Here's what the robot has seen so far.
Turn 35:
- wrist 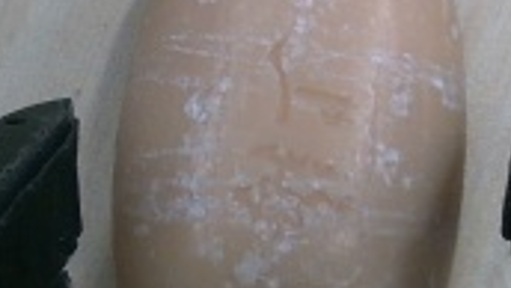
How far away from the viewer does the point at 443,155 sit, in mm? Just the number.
104
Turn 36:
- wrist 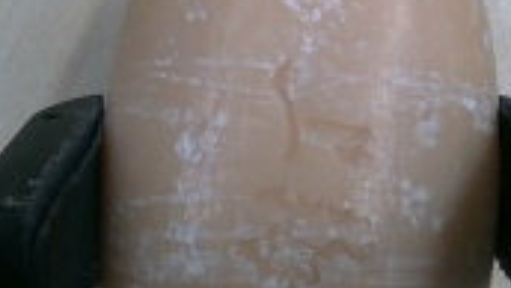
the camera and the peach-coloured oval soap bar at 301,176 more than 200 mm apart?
no
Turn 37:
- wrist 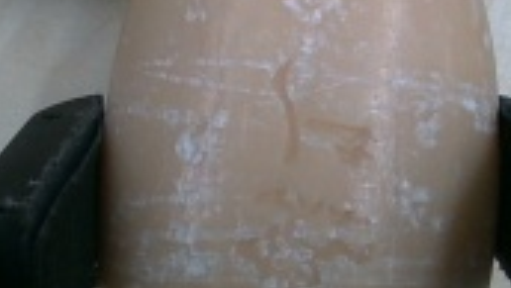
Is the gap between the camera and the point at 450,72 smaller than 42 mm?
no
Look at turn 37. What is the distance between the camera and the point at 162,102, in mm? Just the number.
80
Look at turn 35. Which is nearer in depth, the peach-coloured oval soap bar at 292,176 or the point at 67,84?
peach-coloured oval soap bar at 292,176
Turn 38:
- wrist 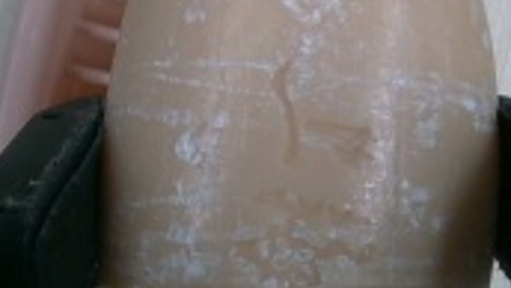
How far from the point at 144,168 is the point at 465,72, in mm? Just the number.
43
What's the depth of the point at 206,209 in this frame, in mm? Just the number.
79
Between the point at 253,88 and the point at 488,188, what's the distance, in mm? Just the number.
36
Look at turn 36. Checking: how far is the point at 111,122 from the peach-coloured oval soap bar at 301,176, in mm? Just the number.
27
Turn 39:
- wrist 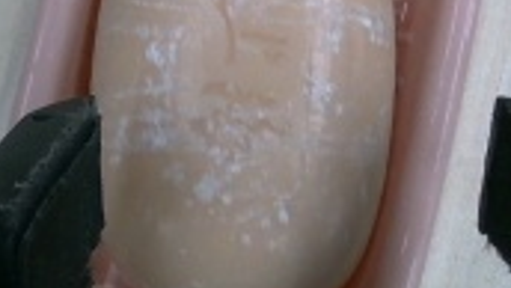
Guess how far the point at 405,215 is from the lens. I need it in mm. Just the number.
130
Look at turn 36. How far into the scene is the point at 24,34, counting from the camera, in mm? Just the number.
126
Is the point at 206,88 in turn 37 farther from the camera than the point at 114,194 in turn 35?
no
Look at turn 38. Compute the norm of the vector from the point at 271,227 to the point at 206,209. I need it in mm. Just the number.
8
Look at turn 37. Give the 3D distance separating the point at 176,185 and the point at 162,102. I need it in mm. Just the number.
11
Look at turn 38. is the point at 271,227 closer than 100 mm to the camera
yes
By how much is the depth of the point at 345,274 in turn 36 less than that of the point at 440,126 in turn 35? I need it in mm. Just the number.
28
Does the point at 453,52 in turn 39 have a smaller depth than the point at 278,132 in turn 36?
no
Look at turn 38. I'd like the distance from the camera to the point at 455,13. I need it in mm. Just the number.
86
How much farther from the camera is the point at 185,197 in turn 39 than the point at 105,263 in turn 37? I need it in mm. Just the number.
28
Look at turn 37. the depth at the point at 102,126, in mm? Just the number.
90
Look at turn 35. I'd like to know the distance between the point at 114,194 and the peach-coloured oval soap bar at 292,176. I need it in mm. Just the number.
29
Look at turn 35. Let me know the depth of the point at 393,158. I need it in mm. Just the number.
100
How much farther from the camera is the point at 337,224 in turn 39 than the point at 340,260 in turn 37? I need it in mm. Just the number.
40
